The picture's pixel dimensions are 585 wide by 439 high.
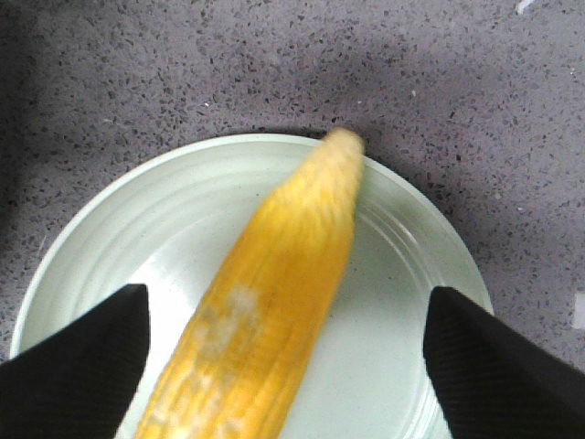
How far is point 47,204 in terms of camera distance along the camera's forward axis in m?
0.203

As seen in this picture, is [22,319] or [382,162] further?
[382,162]

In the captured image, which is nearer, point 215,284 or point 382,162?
point 215,284

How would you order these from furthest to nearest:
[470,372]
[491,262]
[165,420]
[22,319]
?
[491,262], [22,319], [165,420], [470,372]

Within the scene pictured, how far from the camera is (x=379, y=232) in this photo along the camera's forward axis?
20.1 centimetres

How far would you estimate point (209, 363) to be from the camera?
16.8 cm

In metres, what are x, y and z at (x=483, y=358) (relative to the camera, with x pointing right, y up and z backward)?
(0.039, -0.031, -0.094)

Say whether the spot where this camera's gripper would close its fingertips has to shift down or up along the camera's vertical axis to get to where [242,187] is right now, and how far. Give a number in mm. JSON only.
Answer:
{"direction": "up", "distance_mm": 38}

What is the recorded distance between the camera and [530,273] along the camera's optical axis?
22.7 cm

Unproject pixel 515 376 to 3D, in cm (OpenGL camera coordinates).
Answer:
(4.0, -3.0, -8.1)

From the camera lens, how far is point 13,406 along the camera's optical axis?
0.065 m

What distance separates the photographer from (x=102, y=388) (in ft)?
0.306

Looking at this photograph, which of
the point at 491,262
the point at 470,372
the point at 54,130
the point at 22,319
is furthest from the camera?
the point at 491,262

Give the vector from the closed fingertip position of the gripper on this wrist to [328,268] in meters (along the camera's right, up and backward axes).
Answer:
(0.014, 0.005, -0.063)

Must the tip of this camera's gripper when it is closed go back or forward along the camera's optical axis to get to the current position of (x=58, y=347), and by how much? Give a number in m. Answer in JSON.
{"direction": "back", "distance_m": 0.036}

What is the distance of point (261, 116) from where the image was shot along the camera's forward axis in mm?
209

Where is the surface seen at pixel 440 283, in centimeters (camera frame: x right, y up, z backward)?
(6.3, -3.3, -19.5)

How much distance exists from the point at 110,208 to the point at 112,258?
0.078ft

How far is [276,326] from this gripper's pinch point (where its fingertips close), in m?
0.051

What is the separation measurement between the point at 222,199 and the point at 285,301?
0.052m

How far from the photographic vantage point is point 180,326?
205mm

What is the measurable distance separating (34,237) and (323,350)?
0.459 ft

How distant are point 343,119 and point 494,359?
14.4 cm

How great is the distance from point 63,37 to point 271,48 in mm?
93

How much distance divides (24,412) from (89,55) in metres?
0.178

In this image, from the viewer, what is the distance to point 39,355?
0.081 m

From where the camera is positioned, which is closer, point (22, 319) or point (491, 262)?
point (22, 319)
